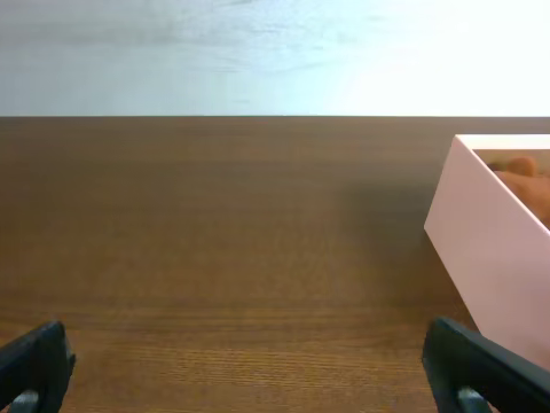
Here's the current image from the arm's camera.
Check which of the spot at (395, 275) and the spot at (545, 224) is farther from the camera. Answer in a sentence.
The spot at (395, 275) is the farther one.

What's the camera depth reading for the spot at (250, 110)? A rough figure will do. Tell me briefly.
Depth: 61 cm.

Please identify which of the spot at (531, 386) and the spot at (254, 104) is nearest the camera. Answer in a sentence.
The spot at (531, 386) is nearer.

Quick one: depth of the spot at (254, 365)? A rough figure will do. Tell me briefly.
26 cm or so.

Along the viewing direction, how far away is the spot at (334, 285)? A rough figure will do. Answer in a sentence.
The depth is 32 cm.

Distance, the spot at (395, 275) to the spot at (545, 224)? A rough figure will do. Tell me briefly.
Approximately 11 cm.

